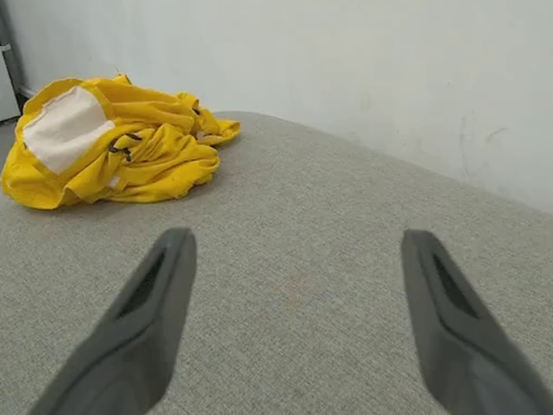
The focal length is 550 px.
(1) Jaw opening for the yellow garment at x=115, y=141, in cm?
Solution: 10 centimeters
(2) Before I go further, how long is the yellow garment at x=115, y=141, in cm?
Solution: 21 centimeters
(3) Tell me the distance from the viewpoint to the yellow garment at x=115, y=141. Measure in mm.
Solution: 417 millimeters
